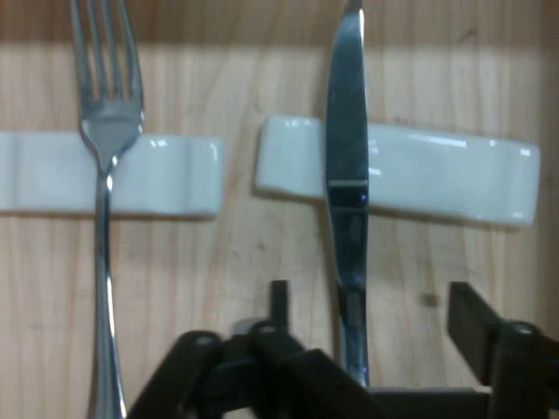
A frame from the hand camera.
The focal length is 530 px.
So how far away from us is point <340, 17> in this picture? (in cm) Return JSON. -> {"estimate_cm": 23.5}
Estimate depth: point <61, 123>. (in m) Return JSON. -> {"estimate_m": 0.241}
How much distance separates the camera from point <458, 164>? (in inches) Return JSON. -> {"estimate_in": 8.8}
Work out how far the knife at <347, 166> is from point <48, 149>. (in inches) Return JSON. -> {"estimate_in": 5.1}
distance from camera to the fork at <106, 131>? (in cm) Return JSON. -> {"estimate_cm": 23.1}
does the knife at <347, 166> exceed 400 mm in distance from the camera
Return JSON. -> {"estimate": false}
